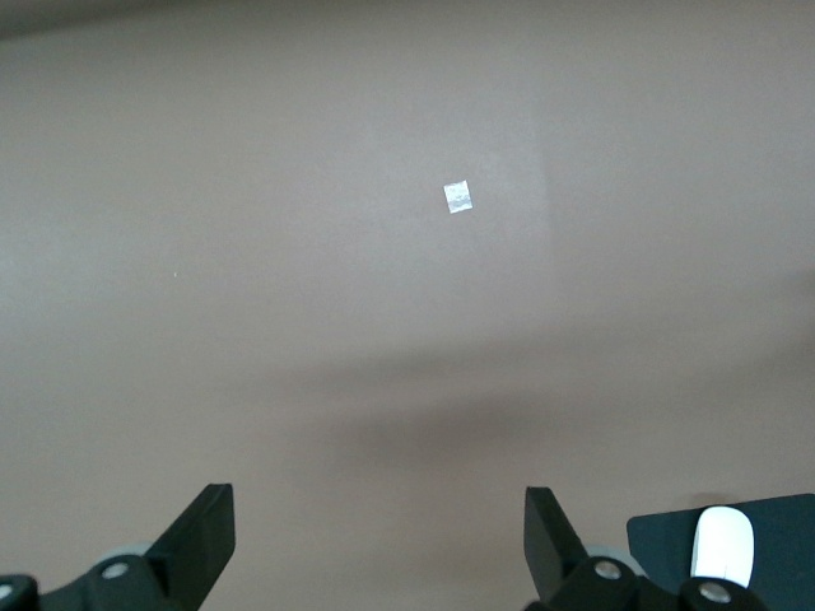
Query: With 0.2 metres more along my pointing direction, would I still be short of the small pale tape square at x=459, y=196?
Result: yes
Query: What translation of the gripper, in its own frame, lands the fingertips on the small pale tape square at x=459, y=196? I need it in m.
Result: Go 0.060 metres right, 0.151 metres up and 0.373 metres forward.
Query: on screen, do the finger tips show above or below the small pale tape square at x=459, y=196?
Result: In the 2D image, the finger tips are below the small pale tape square at x=459, y=196.
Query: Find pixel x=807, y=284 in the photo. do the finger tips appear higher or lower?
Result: The finger tips are lower in the photo.
